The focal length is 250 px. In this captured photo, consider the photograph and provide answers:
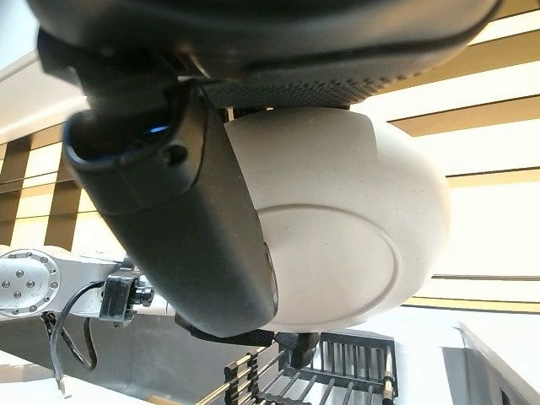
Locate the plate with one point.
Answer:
(338, 227)

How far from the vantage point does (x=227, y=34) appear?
4.4 cm

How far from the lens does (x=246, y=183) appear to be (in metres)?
0.092

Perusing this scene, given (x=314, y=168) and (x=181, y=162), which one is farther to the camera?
(x=314, y=168)

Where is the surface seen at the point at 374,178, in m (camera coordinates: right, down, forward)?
(0.039, -0.012, 0.095)

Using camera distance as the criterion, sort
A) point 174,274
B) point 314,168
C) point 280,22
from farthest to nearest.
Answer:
point 314,168 → point 174,274 → point 280,22

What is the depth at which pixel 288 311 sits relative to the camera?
133 mm

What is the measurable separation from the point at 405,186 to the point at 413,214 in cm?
1.3

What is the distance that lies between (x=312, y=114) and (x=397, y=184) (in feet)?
0.137

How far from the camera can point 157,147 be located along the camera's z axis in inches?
1.86

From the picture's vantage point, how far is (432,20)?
1.74 inches

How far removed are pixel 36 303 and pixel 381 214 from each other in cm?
33.3

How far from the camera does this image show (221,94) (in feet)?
0.228

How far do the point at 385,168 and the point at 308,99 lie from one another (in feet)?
0.130

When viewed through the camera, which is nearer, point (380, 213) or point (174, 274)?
point (174, 274)

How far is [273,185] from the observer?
3.63 inches

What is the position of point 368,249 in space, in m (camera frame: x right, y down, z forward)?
(0.042, 0.016, 0.108)

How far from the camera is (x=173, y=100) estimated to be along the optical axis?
50 millimetres
